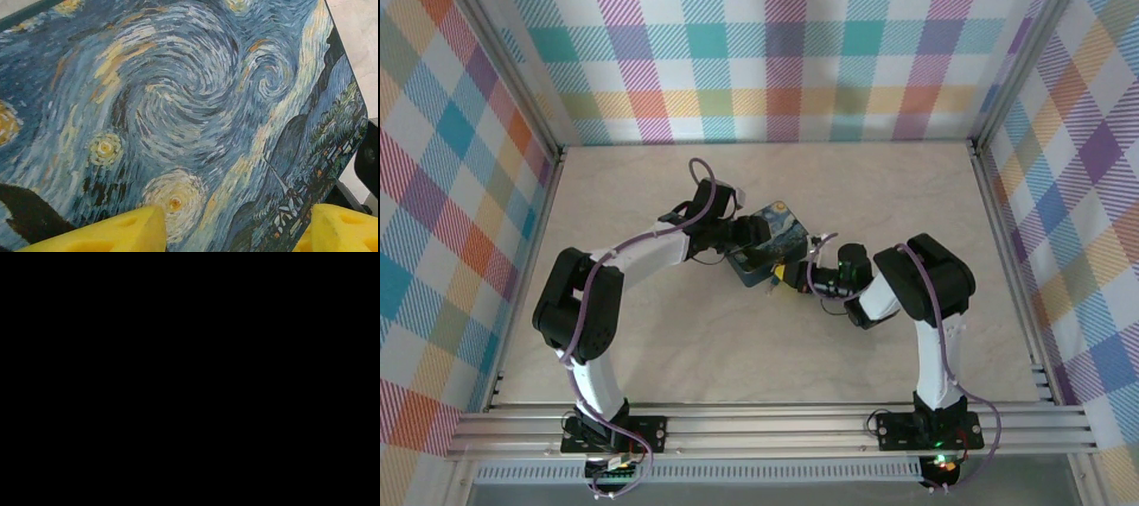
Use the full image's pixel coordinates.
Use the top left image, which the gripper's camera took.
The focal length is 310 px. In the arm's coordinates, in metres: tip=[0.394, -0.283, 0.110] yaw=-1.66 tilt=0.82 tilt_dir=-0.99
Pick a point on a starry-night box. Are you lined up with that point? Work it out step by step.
Starry-night box: pixel (185, 89)
Going straight down, the gripper lands at: (208, 209)
Gap right in the image ~ -0.011 m
Gap up in the image ~ 0.040 m
Image right, in the arm's axes = (cos(yaw), sin(yaw)) = (cos(-1.66), sin(-1.66)) = (-0.089, -0.996)
Image up, in the arm's axes = (-sin(yaw), cos(yaw)) = (0.996, -0.089)
Move = gap right * image right + gap up * image up = -0.011 * (-0.089, -0.996) + 0.040 * (0.996, -0.089) = (0.041, 0.007) m
Goal = tip + move = (0.394, -0.283) + (0.041, 0.007) = (0.435, -0.276) m
Distance to move = sqrt(0.041**2 + 0.007**2) = 0.042 m
Lined up (within 0.02 m)? 0.042 >= 0.02, so no
